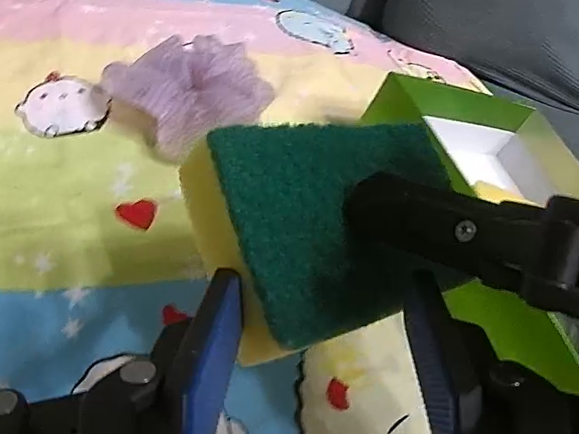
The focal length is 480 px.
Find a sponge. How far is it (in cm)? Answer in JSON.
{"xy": [262, 192], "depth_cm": 12.4}
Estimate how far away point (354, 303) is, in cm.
12.2
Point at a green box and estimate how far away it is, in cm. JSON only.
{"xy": [530, 336], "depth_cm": 23.0}
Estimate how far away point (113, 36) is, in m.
0.39
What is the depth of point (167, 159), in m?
0.29
